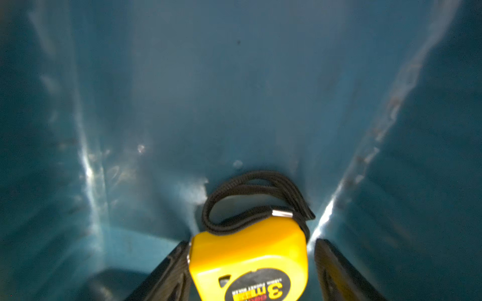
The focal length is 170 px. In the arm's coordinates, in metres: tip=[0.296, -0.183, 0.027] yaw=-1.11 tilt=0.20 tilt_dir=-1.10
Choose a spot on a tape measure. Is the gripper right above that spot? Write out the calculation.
Tape measure: pixel (247, 258)
Where the gripper would land: (247, 246)
Offset right in the image ≈ -0.004 m
Offset up in the image ≈ 0.013 m, ignoring height (the point only appears below the landing spot because of the viewpoint)
Image right, in the arm's axes = (cos(yaw), sin(yaw)) = (cos(-1.11), sin(-1.11)) = (0.445, -0.896)
Image up, in the arm's axes = (-sin(yaw), cos(yaw)) = (0.896, 0.445)
Move = offset right × image right + offset up × image up = -0.004 × (0.445, -0.896) + 0.013 × (0.896, 0.445) = (0.010, 0.009) m
New position = tip + move = (0.296, -0.183) + (0.010, 0.009) = (0.306, -0.174) m
Length of the move = √(0.010² + 0.009²) = 0.013 m
Lined up (within 0.02 m)? 0.013 < 0.02, so yes
